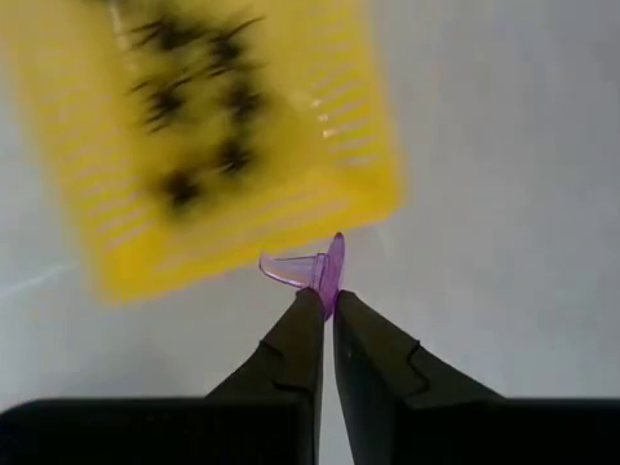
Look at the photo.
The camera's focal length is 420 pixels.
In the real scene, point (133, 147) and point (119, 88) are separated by 2.6 centimeters, point to point.
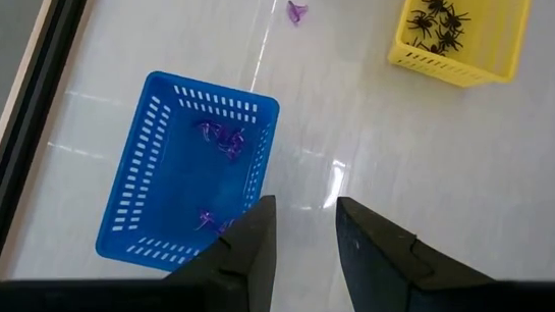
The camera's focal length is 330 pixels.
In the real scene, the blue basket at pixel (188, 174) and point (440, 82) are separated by 27.8 centimeters, point to point.
